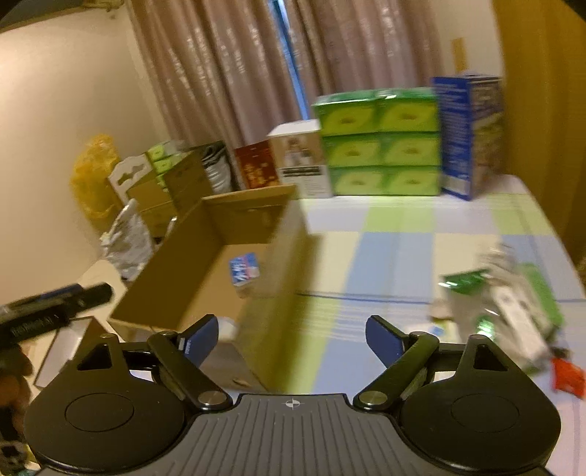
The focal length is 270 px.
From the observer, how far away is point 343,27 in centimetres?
101.9

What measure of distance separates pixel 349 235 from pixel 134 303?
40.8cm

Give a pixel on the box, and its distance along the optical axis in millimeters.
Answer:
(282, 256), 381 millimeters

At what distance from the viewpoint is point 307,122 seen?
619 mm

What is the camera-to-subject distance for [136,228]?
1075mm

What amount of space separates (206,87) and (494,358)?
1.801 meters

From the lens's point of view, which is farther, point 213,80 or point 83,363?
point 213,80

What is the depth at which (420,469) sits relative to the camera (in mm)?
34

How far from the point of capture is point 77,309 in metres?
0.156

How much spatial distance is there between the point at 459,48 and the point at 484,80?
48.5 cm

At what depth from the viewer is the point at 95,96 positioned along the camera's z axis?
46.96 inches

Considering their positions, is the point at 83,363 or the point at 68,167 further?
the point at 68,167

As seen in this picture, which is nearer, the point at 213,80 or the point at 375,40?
the point at 375,40

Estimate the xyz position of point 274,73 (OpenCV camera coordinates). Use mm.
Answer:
(-97, -1013, 1296)

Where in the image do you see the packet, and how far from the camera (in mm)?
[244,271], 473 mm

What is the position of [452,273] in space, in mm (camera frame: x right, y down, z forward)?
(261, 32, 389)

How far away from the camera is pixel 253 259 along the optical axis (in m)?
0.493

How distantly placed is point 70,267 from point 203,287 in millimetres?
1338

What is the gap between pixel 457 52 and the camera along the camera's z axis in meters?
0.655
